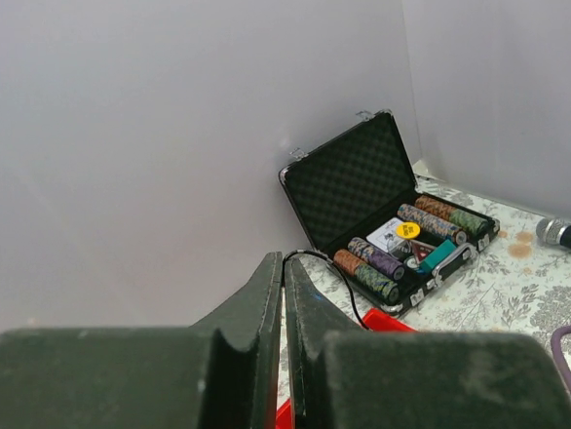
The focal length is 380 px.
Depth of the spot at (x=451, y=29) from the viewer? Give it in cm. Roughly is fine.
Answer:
About 77 centimeters.
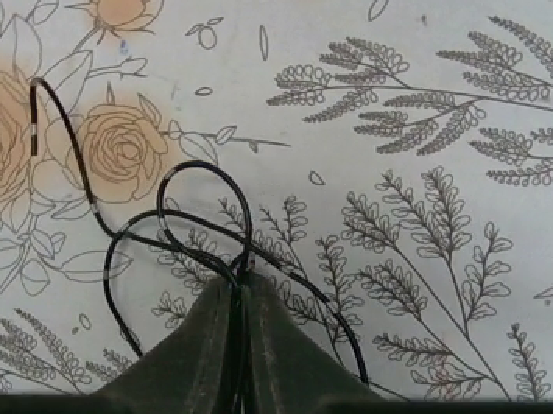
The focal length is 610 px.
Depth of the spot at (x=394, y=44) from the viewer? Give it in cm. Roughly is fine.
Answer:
About 15 centimeters.
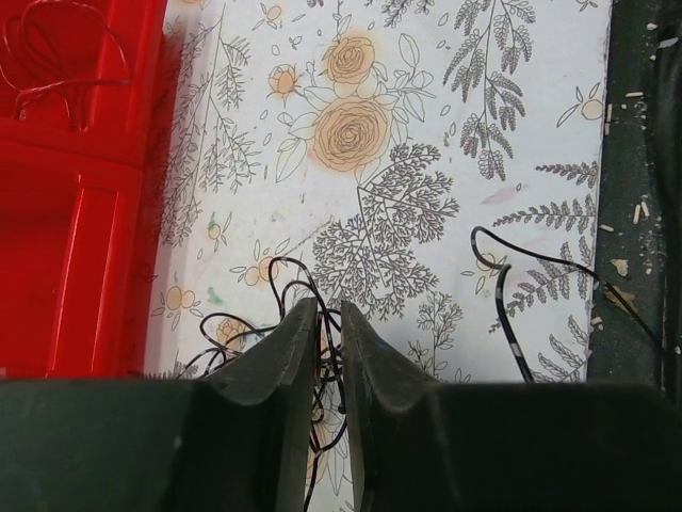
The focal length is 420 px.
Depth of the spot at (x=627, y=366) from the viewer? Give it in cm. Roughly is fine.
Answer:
About 15 centimeters.
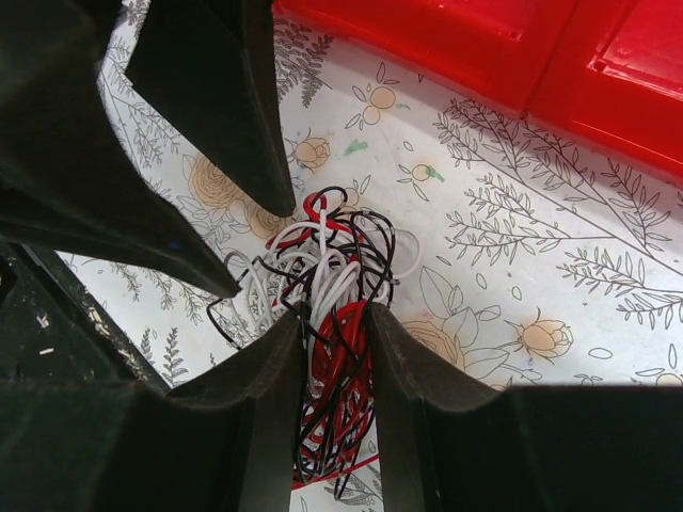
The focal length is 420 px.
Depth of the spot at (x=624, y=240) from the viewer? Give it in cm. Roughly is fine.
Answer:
About 17 centimeters.
